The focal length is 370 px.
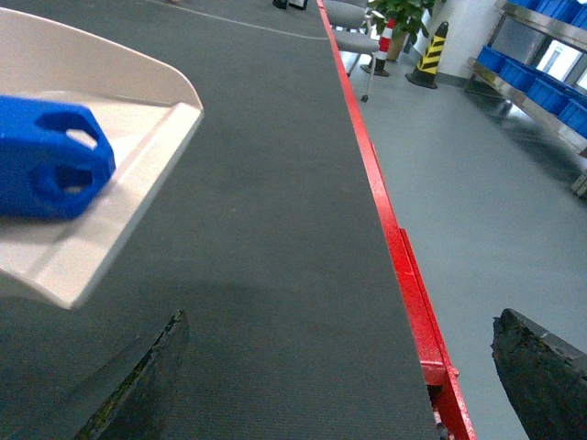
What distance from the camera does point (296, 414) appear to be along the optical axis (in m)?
0.318

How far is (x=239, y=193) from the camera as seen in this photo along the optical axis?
54.0 cm

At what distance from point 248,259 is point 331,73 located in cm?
78.7

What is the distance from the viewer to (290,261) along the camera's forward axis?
0.454 m

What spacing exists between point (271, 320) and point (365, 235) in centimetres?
21.0

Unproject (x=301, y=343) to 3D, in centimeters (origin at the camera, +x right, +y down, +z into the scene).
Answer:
(0.2, 11.7, 37.0)

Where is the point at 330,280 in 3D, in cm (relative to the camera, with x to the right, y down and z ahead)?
(3.7, 6.4, 44.3)

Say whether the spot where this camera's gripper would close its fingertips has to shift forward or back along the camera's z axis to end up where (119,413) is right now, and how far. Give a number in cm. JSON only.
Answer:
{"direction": "back", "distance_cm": 3.0}

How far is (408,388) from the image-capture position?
35.7 cm

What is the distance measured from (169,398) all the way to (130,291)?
31.7cm

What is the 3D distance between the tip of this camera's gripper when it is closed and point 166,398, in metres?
0.047

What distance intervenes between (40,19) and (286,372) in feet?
1.100

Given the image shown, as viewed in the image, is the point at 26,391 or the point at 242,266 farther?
the point at 242,266

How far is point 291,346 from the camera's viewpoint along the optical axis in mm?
364

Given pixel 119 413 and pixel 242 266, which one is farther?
pixel 242 266

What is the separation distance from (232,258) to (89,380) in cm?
36.7

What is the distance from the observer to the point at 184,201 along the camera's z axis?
0.500 metres

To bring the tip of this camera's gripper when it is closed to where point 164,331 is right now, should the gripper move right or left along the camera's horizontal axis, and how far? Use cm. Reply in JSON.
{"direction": "left", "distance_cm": 4.1}

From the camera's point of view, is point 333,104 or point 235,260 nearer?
point 235,260

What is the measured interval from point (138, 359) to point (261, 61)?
1.046m

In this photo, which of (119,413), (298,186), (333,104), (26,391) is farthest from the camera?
(333,104)

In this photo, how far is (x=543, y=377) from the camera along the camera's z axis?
80 mm

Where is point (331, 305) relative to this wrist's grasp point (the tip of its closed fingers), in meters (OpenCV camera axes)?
(0.027, 0.065, 0.313)

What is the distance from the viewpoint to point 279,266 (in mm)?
444

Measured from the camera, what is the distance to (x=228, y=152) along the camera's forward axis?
2.039 feet

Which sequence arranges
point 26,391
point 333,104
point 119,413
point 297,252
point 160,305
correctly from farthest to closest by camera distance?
point 333,104 → point 297,252 → point 160,305 → point 26,391 → point 119,413

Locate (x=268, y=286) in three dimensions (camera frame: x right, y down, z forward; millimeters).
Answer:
(-35, 67, 416)
